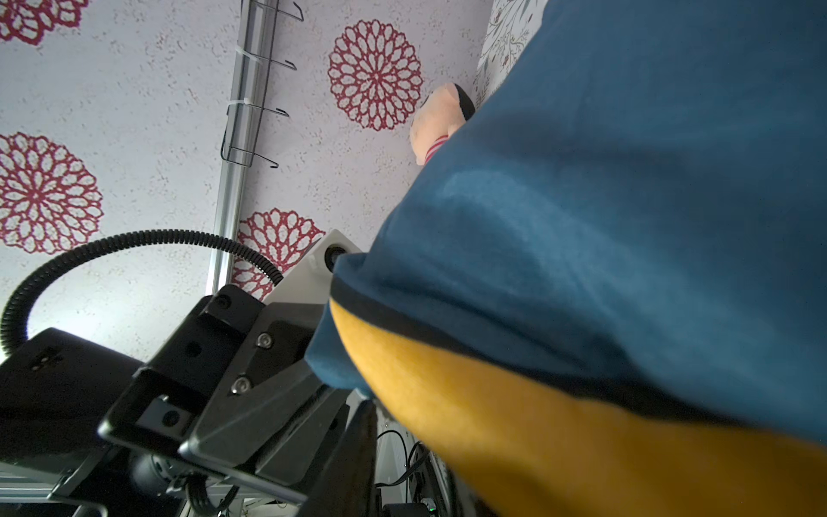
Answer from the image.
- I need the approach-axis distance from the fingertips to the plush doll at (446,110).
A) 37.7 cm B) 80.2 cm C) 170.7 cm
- A
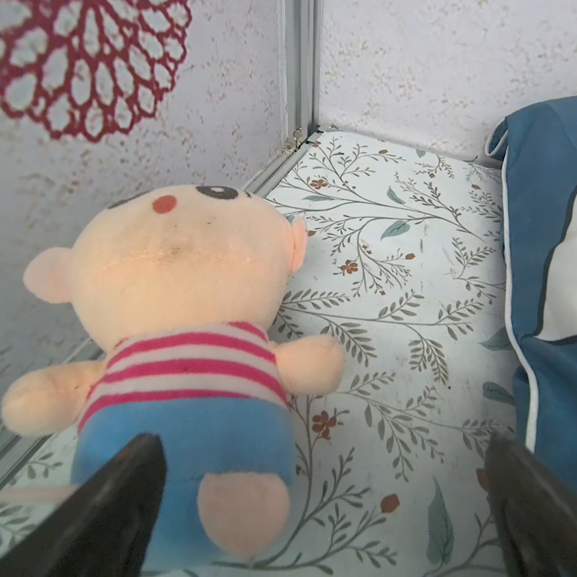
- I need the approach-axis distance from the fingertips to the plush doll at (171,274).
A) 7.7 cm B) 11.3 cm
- A
